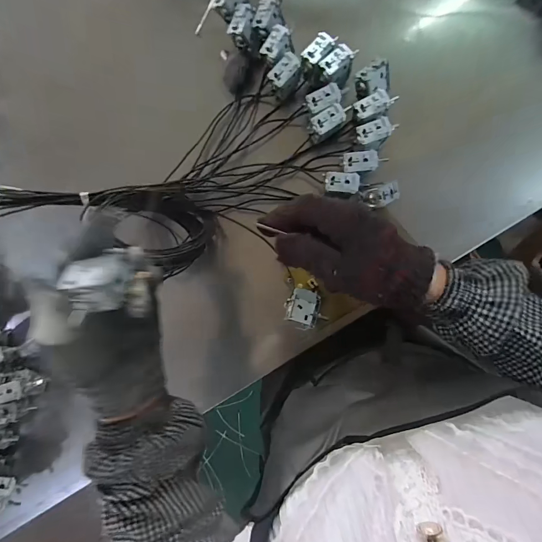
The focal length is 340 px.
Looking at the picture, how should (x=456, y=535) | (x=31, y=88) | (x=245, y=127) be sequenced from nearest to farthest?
(x=456, y=535), (x=245, y=127), (x=31, y=88)

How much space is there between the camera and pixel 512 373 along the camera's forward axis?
0.285 metres

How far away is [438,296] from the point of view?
0.274 meters

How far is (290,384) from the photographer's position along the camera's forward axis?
1.665 ft

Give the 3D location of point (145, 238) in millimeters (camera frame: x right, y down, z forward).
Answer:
(-199, -51, 534)

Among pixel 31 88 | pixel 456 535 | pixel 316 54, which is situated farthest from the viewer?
pixel 31 88

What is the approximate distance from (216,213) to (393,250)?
0.892 ft

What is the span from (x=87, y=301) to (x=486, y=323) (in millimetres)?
297

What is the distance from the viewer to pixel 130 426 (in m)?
0.283

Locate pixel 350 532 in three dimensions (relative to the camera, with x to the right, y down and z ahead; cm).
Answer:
(4.4, 14.6, 18.9)

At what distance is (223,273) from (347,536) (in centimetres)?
47.8

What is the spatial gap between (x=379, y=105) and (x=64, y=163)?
0.557 m

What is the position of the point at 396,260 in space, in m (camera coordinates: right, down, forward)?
(0.102, -0.008, 0.275)

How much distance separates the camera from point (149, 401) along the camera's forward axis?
0.968ft

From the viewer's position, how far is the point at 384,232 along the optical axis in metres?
0.282

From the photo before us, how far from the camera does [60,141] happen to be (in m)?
0.611

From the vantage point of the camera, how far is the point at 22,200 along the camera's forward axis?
0.434 m

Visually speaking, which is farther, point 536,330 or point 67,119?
point 67,119

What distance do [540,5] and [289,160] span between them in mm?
369

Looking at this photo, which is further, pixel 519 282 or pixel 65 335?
pixel 519 282

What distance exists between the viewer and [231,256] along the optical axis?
627 millimetres

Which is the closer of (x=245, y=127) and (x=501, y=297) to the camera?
(x=501, y=297)

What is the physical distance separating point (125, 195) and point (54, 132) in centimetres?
30.4
